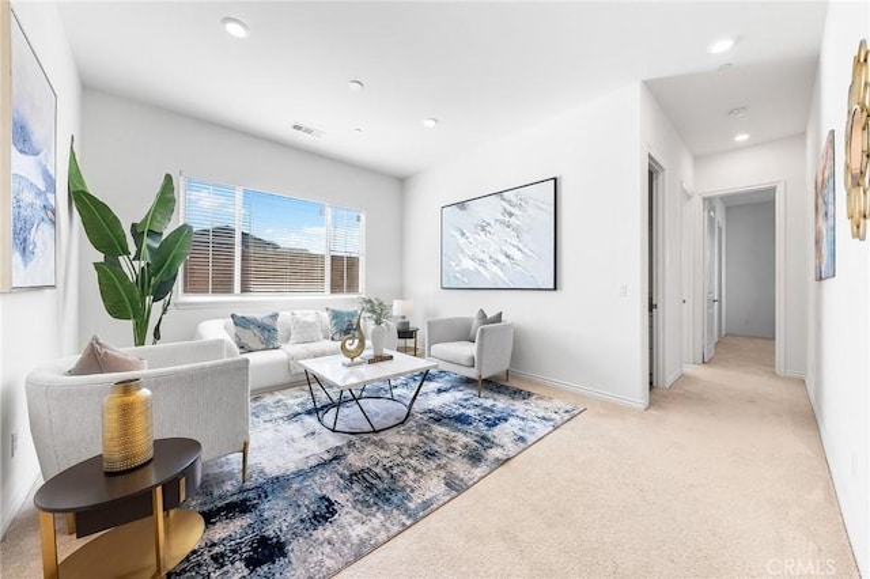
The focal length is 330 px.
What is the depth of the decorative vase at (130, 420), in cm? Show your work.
Opposite edges: (124, 379), (129, 471)
Physical size ≈ 32.3 cm
Apparent size = sqrt((129 - 124)^2 + (471 - 379)^2) = 92 px
Depth = focal length * physical size / apparent size = 330 * 32.3 / 92 = 115.9 cm
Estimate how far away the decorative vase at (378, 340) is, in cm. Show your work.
Opposite edges: (379, 325), (376, 357)
Physical size ≈ 27.5 cm
Apparent size = sqrt((379 - 376)^2 + (357 - 325)^2) = 32 px
Depth = focal length * physical size / apparent size = 330 * 27.5 / 32 = 283.6 cm
